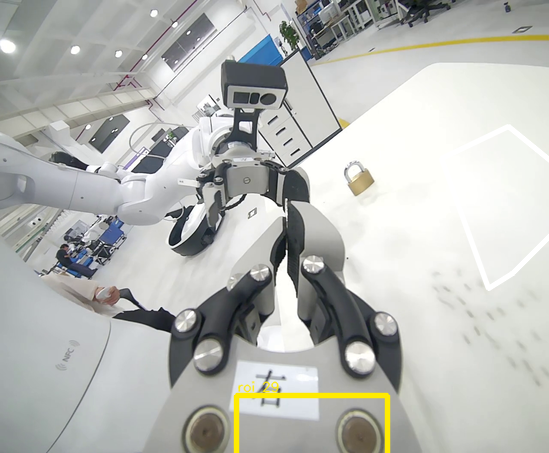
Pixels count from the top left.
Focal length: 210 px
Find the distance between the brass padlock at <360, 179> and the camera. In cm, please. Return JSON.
{"result_cm": 36.6}
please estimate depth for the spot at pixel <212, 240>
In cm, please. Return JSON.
{"result_cm": 246.3}
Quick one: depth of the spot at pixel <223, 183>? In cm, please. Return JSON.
{"result_cm": 23.1}
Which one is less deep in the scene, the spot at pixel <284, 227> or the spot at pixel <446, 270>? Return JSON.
{"result": "spot at pixel <284, 227>"}
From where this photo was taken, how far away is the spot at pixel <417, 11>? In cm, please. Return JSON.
{"result_cm": 305.2}
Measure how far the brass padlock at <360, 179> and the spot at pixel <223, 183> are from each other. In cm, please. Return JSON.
{"result_cm": 25.1}
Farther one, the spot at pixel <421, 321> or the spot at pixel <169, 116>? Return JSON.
{"result": "spot at pixel <169, 116>"}
